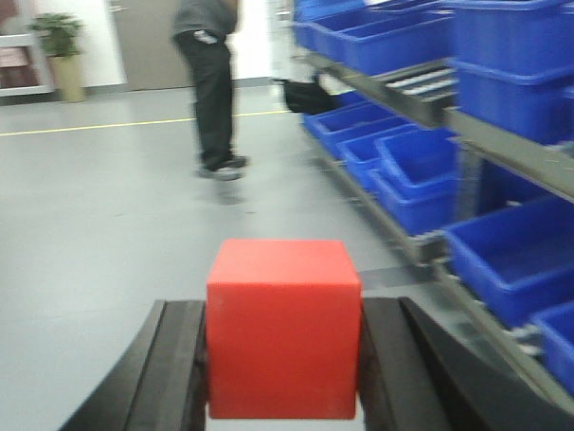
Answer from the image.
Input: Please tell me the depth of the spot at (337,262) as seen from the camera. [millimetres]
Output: About 114 millimetres.
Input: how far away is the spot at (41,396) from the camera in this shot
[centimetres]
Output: It's about 142.8 centimetres away.
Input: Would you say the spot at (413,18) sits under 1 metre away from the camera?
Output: nope
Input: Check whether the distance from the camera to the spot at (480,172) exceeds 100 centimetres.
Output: yep
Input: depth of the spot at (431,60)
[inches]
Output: Its depth is about 75.9 inches.
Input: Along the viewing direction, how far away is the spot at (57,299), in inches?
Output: I'd estimate 73.2 inches.
